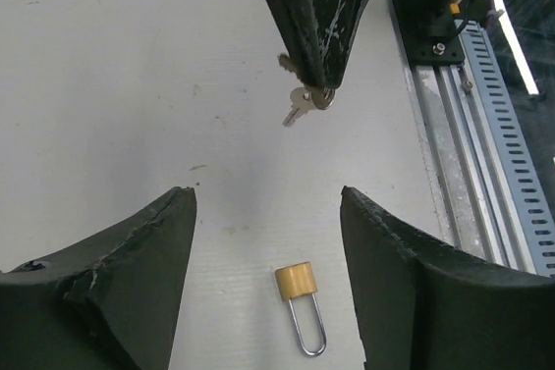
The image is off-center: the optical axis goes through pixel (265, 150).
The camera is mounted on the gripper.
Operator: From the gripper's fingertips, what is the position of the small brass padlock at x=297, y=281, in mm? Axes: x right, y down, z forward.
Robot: (26, 92, 172)
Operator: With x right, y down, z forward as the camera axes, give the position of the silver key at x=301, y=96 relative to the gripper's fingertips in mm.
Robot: (14, -40, 8)
